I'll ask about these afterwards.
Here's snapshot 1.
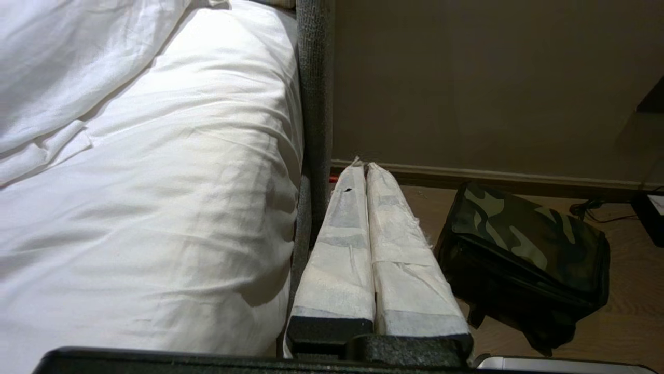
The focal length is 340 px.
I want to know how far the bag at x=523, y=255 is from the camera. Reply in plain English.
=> It's 0.709 m away.
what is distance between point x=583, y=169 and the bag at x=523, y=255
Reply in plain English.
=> approx 0.471 m
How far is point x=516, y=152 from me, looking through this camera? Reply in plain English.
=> 0.946 m from the camera.
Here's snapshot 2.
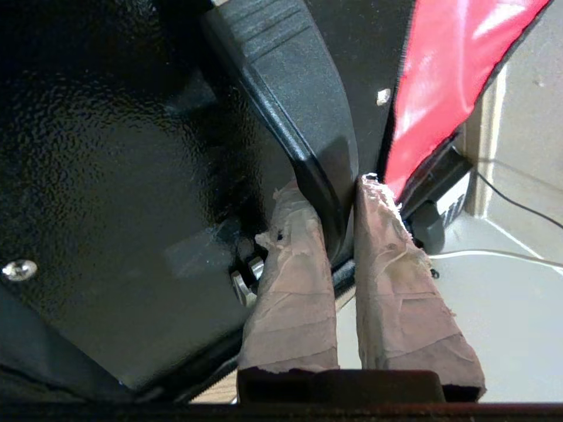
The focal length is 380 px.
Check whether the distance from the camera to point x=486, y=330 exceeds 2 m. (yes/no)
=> no
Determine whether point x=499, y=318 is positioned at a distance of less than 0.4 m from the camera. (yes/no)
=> no
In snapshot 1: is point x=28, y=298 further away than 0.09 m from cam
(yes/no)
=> yes
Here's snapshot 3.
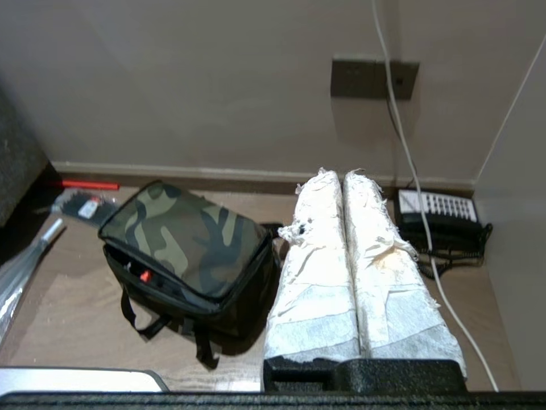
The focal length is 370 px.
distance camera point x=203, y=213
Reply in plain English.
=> It's about 0.781 m away.
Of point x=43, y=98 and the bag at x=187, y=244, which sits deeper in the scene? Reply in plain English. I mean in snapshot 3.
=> Point x=43, y=98 is deeper.
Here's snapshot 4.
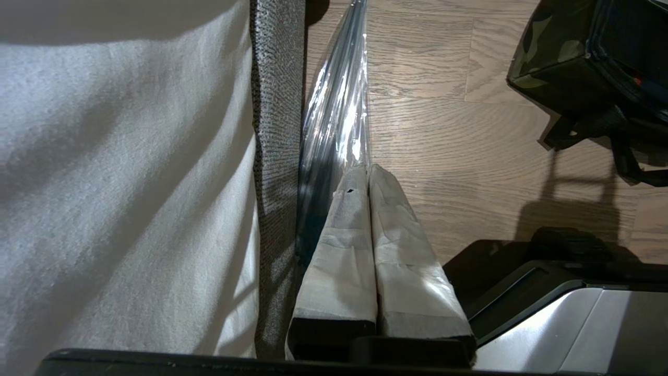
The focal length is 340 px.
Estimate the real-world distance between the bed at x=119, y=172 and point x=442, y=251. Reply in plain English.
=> 0.582 m or so.
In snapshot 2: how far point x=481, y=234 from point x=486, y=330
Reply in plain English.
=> That's roughly 0.196 m.
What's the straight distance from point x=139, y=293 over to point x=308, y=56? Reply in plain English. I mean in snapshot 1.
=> It comes to 0.388 m.
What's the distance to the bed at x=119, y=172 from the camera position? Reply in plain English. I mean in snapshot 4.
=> Roughly 0.112 m.
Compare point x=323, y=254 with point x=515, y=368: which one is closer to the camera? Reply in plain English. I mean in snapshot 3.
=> That would be point x=323, y=254.
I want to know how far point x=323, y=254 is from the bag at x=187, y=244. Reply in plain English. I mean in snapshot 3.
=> Roughly 0.692 m.
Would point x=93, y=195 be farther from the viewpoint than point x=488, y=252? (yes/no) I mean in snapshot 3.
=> yes
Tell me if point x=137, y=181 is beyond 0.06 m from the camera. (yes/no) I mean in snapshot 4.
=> yes
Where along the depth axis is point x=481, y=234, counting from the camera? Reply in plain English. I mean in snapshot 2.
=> Point x=481, y=234 sits about 0.769 m away.
